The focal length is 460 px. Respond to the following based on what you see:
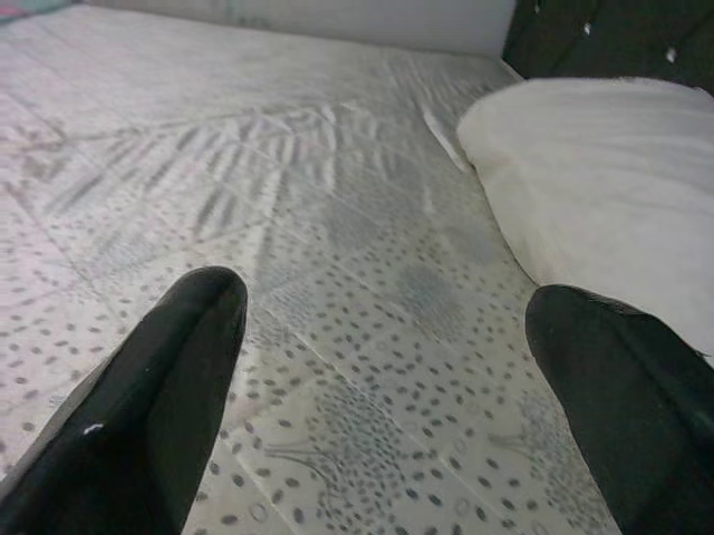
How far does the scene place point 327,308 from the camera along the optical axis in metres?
0.403

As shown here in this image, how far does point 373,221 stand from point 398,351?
0.668 feet

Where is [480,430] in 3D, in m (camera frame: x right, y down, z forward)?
(0.085, 0.118, 0.324)

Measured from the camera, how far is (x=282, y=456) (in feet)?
0.943

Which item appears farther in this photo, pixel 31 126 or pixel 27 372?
pixel 31 126

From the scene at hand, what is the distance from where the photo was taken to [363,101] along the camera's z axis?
88.1 cm

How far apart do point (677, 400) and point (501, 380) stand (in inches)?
12.63

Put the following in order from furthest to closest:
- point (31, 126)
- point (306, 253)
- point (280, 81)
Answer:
point (280, 81)
point (31, 126)
point (306, 253)

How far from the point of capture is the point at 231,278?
0.096 metres

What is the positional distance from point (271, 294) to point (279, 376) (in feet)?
0.300

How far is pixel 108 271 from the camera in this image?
403 mm

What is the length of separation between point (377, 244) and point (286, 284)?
12.3 cm

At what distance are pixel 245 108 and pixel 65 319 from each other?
51.7 cm

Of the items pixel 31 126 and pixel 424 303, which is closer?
pixel 424 303

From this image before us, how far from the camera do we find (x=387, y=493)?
27.9 cm

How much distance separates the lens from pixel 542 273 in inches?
17.02

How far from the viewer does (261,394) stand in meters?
0.322

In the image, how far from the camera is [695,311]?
0.907ft

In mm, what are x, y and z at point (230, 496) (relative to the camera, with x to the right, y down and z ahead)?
(-76, 135, 264)

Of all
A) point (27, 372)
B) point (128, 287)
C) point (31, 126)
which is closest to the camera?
point (27, 372)

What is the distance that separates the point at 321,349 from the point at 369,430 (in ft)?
0.259

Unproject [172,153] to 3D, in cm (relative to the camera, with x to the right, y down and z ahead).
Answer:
(-25.1, -15.0, 60.3)

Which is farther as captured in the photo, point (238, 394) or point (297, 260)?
point (297, 260)
